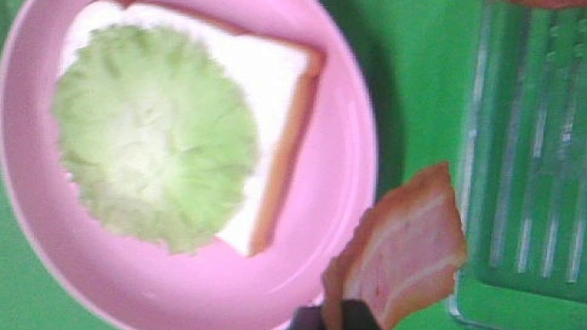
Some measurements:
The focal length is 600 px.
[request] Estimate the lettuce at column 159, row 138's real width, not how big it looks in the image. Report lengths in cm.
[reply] 11.2 centimetres or so.
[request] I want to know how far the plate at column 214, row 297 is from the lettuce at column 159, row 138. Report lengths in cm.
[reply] Just about 9.1 centimetres.
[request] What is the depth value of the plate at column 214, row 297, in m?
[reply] Around 0.326 metres.
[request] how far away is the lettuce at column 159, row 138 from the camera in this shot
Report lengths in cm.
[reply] Somewhere near 29.7 centimetres.
